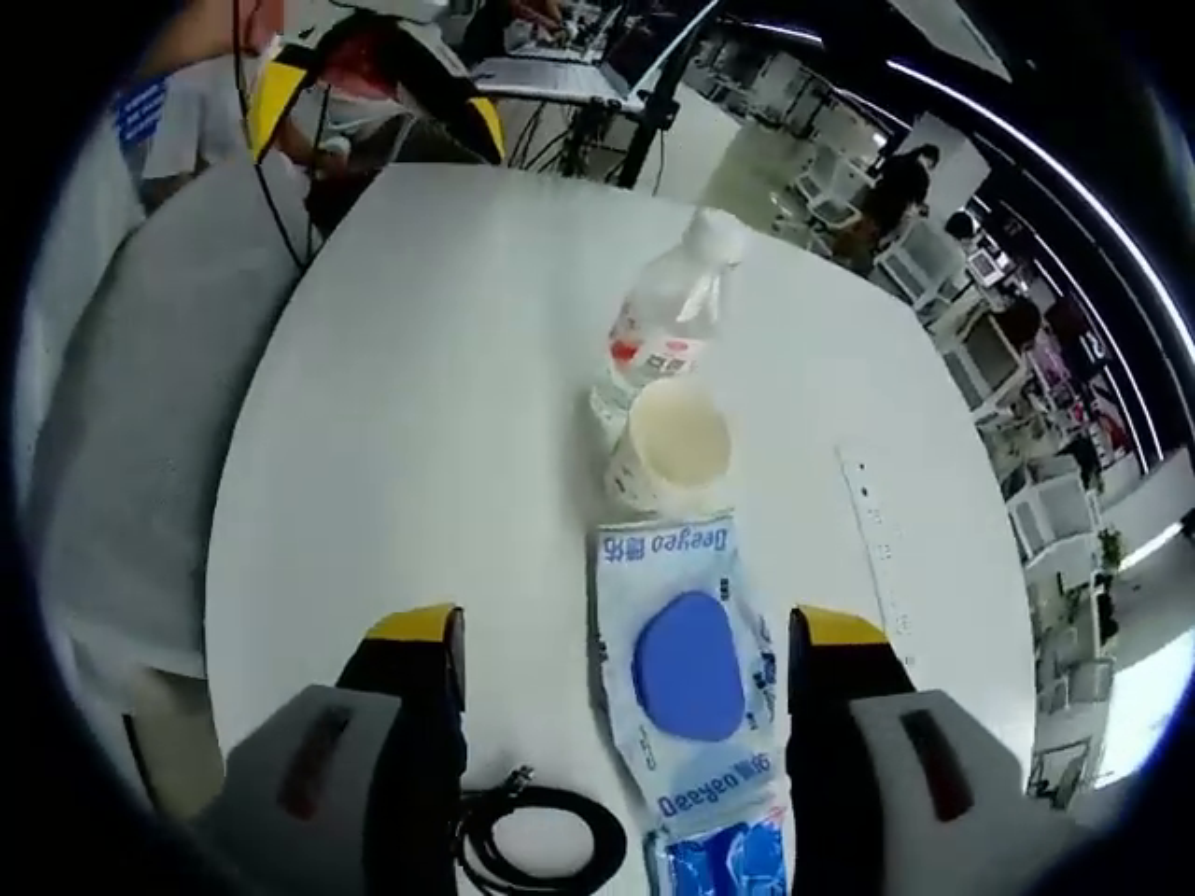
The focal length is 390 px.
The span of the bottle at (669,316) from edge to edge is 5 cm.
